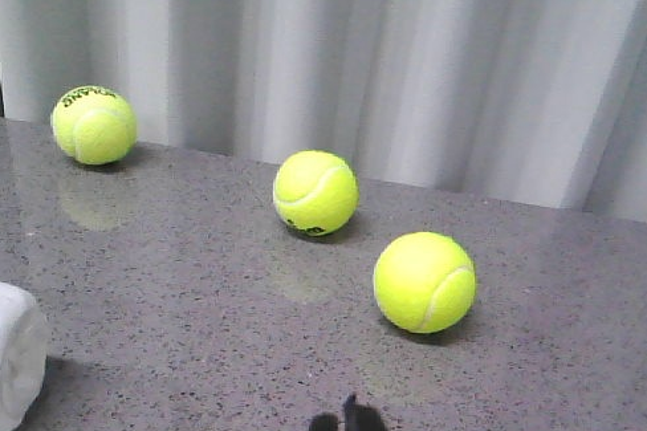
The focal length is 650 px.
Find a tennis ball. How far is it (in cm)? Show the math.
Position in the image: (94, 126)
Endpoints: (93, 86), (93, 163)
Size in pixels = 163 - 86 = 77 px
True size: about 6.4 cm
Distance from the camera = focal length * true size / size in pixels = 650 * 6.4 / 77 = 54.0 cm
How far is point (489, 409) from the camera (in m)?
0.383
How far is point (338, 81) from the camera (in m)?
0.620
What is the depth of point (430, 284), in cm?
39.9
